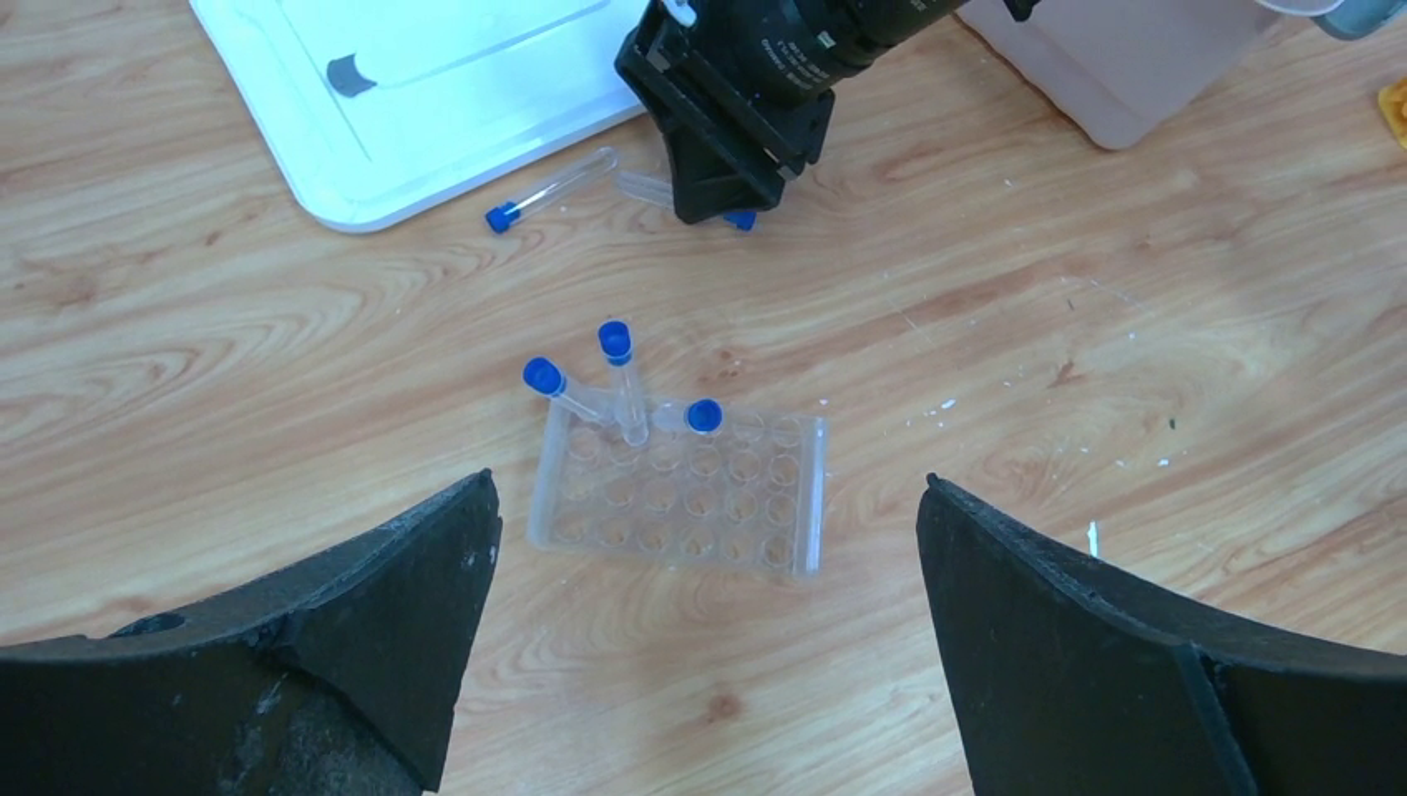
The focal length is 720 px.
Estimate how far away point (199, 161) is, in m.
0.40
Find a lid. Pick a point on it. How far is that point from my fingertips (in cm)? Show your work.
Where the fingertips would meet: at (709, 489), depth: about 14.9 cm
Lid: at (412, 95), depth: about 41.9 cm
Forward = object depth - fingertip depth = 41.9 - 14.9 = 27.0 cm
Right of the fingertips: about -17.8 cm
Down from the fingertips: about -20.0 cm
Total distance = sqrt(forward^2 + right^2 + down^2) = sqrt(27.0^2 + (-17.8)^2 + (-20.0)^2) = 38.0 cm
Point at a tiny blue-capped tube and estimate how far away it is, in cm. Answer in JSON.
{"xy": [613, 332], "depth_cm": 30.0}
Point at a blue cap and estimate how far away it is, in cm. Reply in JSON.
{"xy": [545, 377], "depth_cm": 28.9}
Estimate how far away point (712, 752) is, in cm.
32.7
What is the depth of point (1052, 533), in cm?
37.7
